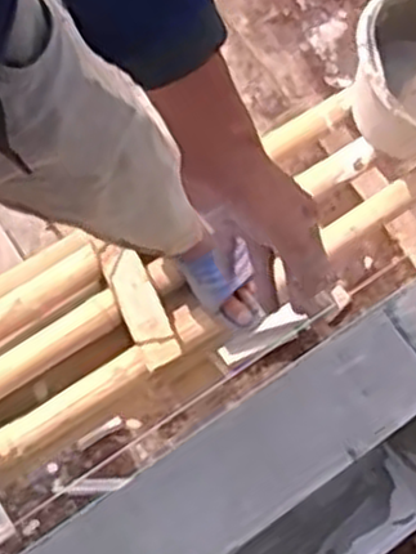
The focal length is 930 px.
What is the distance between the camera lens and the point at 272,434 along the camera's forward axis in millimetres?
629

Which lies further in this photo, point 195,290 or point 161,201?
point 195,290

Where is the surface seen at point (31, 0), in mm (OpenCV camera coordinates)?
(-129, -201, 664)

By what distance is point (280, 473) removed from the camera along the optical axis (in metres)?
0.621

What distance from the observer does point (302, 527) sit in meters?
0.789

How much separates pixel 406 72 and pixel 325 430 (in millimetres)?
1105

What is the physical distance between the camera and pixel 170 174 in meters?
0.893

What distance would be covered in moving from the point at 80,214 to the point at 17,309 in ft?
1.984

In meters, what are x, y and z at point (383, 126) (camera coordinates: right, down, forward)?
(0.295, -0.253, 1.543)

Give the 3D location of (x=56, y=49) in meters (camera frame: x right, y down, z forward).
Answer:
(-0.113, -0.169, 0.680)

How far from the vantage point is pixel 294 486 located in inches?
24.33

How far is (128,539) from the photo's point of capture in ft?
1.981

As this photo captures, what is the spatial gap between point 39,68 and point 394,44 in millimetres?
1065

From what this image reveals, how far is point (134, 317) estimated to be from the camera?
1.413m

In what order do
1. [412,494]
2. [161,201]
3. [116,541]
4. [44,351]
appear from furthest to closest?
[44,351] → [161,201] → [412,494] → [116,541]

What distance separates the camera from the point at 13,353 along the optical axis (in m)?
1.430

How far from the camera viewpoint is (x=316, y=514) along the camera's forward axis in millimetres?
793

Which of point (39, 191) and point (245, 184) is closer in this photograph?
point (245, 184)

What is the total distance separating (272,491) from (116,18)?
318 mm

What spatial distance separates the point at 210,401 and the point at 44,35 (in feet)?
3.220

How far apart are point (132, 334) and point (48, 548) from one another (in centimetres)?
82.0

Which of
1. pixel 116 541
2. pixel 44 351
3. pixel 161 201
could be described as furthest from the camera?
pixel 44 351
